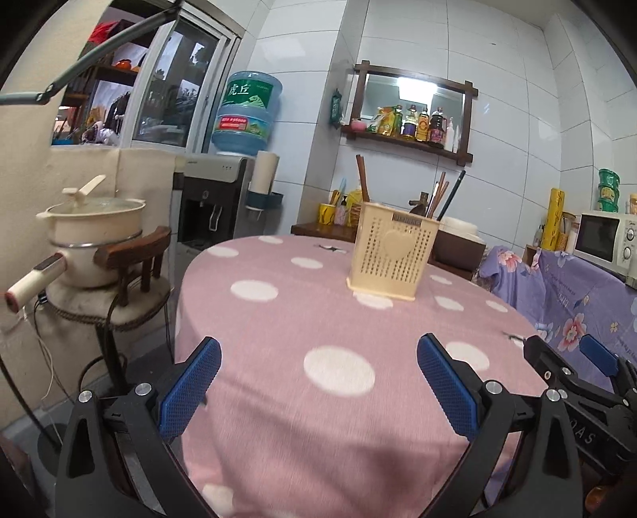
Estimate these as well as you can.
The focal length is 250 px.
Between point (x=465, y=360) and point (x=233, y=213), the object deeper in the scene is point (x=233, y=213).
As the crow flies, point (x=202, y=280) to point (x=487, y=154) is 59.5 in.
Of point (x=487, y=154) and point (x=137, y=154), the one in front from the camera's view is point (x=137, y=154).
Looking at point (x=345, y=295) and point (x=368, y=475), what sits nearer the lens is point (x=368, y=475).
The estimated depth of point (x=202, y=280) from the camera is 13.4 in.
